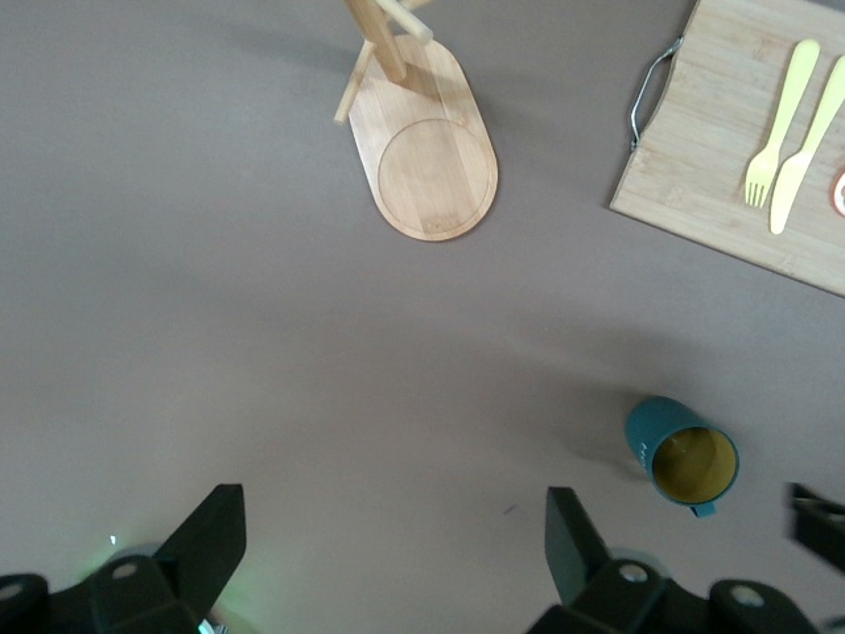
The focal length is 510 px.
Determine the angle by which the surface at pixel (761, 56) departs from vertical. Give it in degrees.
90°
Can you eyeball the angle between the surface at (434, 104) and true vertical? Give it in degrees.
89°
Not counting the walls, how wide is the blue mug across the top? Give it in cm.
7.6 centimetres
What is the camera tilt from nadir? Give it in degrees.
10°
